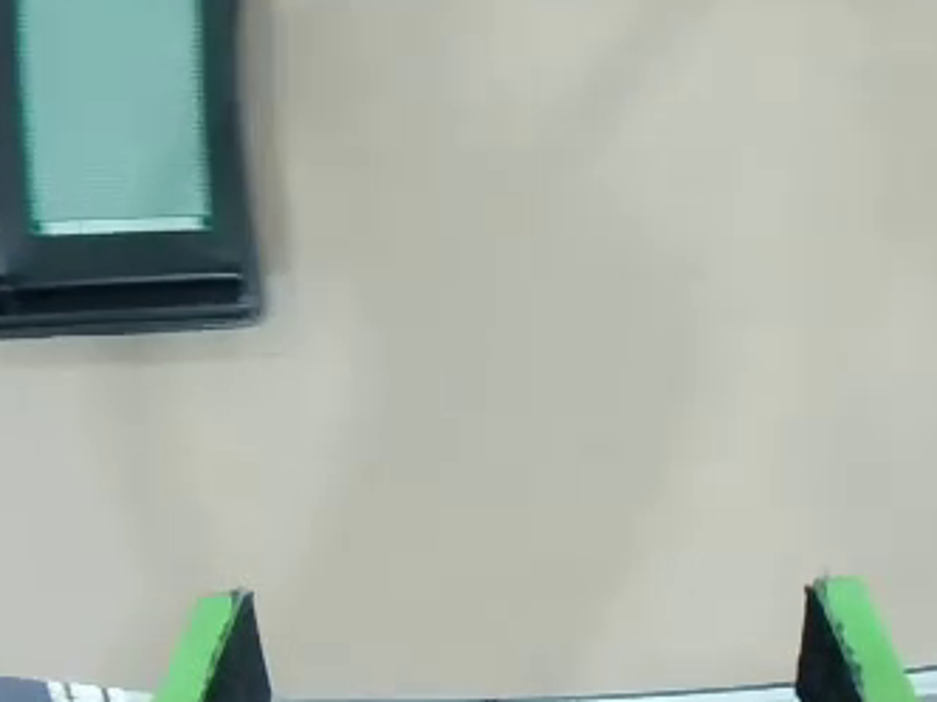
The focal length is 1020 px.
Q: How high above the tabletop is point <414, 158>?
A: approximately 0.0 centimeters
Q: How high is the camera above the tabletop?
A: approximately 40.1 centimeters
